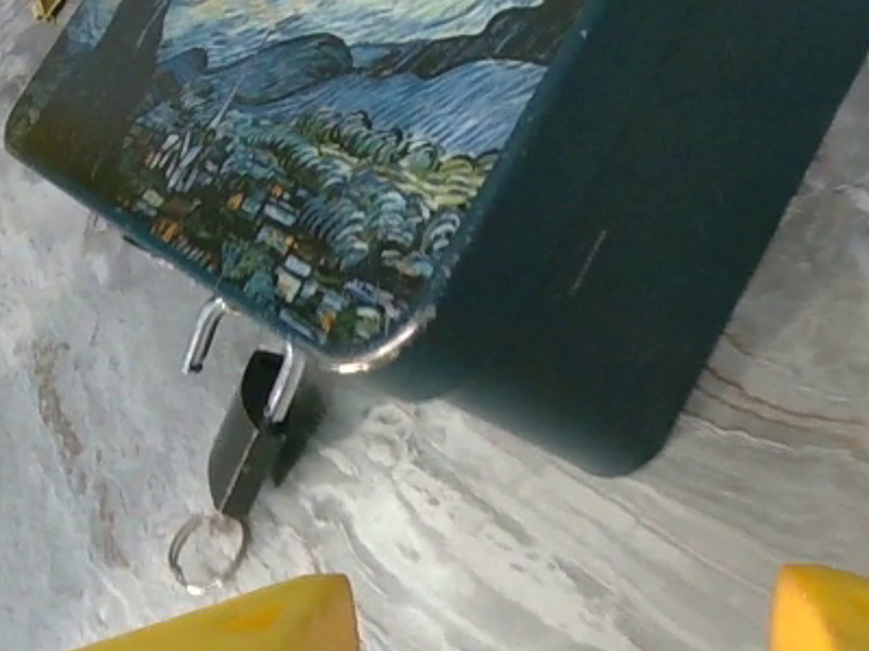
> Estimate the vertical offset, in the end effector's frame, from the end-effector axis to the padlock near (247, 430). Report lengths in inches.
It's 1.8 inches down.
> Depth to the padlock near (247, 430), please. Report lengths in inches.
It's 8.0 inches away.
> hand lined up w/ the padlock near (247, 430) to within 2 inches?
nope
